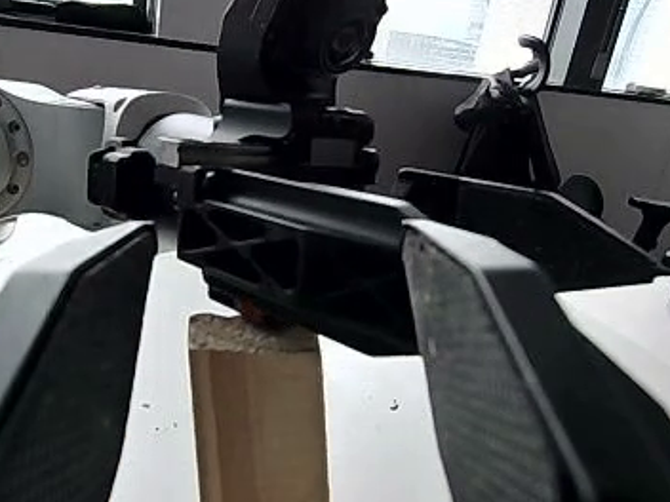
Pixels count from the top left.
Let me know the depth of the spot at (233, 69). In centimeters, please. 20.1 centimeters.
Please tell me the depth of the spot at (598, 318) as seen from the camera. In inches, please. 27.1 inches.
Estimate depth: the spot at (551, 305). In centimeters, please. 7.1 centimeters.
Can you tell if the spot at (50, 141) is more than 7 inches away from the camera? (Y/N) Y.
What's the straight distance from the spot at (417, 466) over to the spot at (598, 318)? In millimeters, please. 363 millimeters.
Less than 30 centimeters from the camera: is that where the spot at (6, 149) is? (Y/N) Y.
